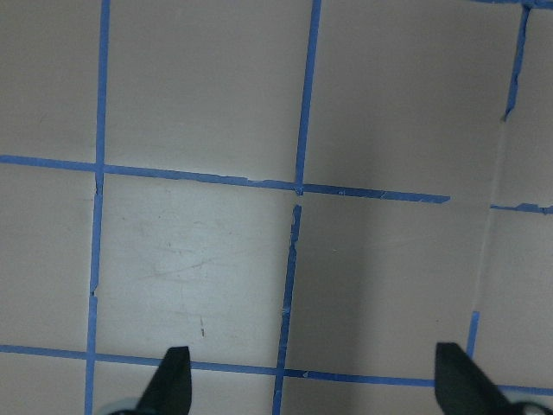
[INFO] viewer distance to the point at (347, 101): 0.47 meters
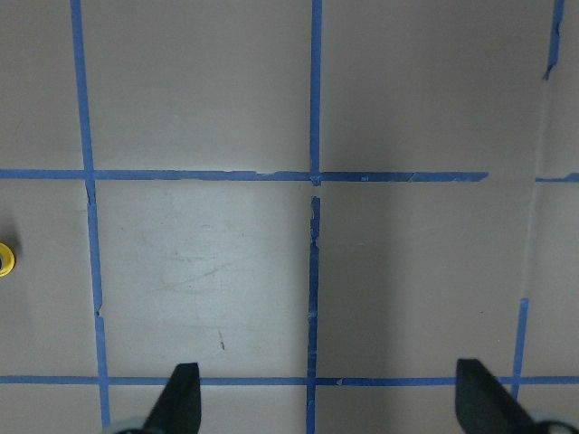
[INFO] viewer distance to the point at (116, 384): 0.48 meters
